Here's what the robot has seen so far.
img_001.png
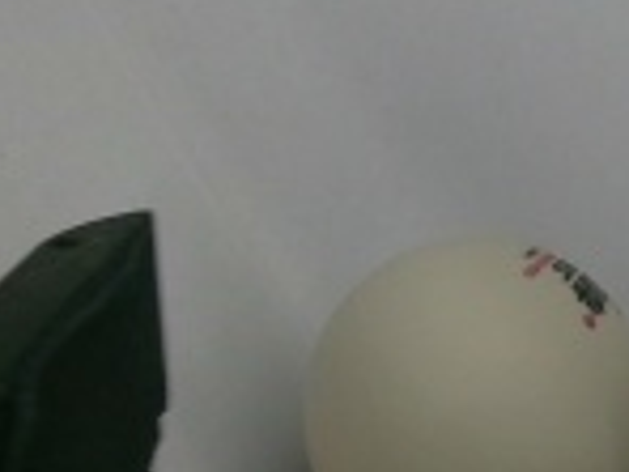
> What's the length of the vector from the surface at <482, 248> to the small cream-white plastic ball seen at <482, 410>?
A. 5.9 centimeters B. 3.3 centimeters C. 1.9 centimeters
C. 1.9 centimeters
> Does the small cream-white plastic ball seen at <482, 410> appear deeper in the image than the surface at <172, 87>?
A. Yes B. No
B. No
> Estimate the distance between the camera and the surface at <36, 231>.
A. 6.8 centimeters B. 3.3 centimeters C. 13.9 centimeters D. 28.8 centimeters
C. 13.9 centimeters
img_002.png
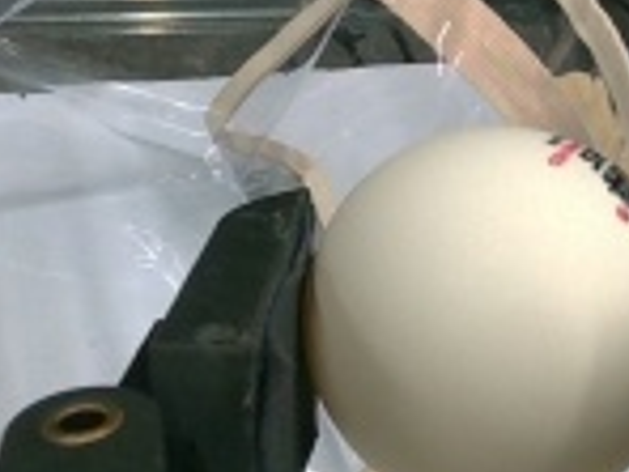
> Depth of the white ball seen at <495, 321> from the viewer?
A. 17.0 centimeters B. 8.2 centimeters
B. 8.2 centimeters
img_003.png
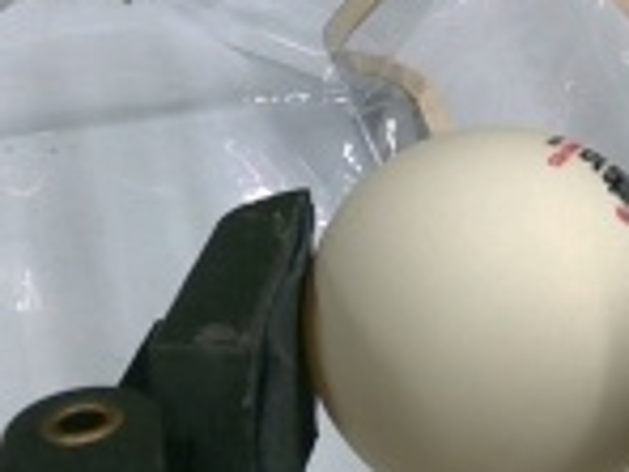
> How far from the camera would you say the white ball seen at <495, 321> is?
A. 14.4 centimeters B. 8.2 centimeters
B. 8.2 centimeters
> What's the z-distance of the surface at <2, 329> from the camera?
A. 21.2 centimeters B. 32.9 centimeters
B. 32.9 centimeters
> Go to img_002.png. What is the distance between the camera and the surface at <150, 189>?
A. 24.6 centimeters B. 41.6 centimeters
B. 41.6 centimeters
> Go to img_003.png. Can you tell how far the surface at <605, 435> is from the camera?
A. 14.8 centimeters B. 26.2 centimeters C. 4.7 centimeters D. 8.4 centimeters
D. 8.4 centimeters
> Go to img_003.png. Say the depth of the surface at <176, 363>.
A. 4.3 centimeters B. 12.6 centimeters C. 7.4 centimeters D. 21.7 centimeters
C. 7.4 centimeters
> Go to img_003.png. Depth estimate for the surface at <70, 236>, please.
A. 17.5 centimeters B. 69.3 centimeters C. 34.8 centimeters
C. 34.8 centimeters
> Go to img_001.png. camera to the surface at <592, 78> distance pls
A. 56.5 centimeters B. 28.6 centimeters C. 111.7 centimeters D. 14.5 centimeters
D. 14.5 centimeters
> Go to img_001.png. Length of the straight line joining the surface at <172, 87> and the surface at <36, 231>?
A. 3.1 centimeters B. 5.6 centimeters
A. 3.1 centimeters
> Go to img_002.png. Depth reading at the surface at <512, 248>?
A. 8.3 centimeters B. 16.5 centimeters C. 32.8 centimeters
A. 8.3 centimeters
